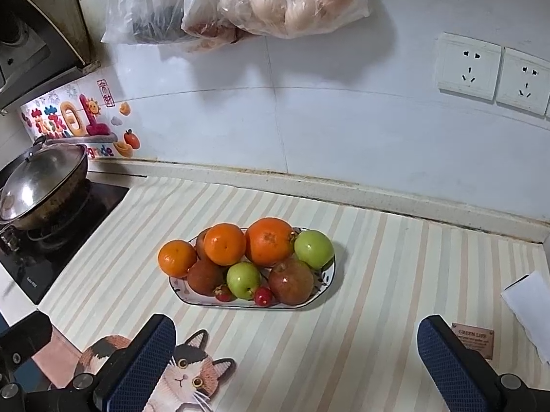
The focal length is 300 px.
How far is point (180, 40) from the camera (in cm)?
34.6
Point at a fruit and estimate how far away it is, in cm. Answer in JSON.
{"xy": [268, 236], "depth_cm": 44.4}
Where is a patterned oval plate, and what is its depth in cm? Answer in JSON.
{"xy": [322, 278], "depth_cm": 45.5}
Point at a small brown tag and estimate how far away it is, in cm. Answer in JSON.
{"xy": [480, 339], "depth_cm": 36.2}
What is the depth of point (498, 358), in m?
0.335
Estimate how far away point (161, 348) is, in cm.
9.9
